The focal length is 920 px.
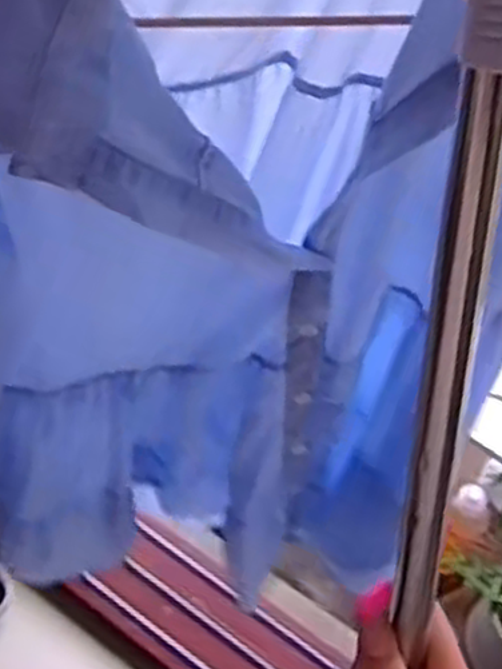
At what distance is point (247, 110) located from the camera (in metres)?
0.412

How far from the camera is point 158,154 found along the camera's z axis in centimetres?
35.0

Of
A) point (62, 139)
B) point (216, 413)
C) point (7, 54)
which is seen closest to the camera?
point (7, 54)

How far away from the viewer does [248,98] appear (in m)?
0.407

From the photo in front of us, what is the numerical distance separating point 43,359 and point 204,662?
2.995ft

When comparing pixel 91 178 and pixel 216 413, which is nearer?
pixel 91 178

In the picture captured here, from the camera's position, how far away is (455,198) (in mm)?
314

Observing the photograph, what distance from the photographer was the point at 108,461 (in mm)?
722

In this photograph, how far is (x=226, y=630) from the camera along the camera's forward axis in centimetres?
136.3

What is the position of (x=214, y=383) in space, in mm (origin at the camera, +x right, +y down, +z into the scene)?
(-24, 30, 597)

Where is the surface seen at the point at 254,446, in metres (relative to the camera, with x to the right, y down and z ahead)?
(0.002, 0.074, 0.650)

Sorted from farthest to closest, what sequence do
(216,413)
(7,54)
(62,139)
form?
1. (216,413)
2. (62,139)
3. (7,54)

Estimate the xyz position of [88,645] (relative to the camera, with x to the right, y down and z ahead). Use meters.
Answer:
(-0.230, 0.430, 1.377)

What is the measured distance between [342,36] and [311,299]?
0.160 metres

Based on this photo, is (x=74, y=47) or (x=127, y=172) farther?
(x=127, y=172)

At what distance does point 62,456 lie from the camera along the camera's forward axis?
0.679 m

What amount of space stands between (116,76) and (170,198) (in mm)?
58

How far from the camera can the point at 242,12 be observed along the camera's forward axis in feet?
1.137

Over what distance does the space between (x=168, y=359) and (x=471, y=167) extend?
306mm

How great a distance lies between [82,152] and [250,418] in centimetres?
32.2

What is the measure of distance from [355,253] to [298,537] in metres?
0.489

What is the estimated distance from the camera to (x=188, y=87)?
388 millimetres
